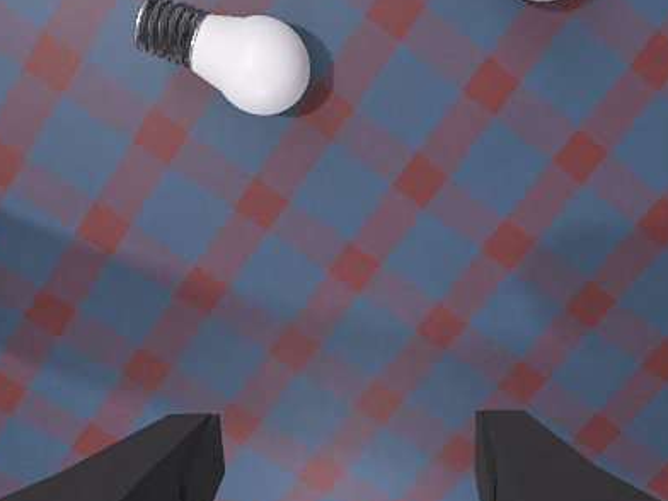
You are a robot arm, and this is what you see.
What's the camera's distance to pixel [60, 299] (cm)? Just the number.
39.8
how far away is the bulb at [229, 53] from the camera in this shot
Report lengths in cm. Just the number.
31.4
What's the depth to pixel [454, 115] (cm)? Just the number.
35.2
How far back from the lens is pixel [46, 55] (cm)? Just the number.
36.0
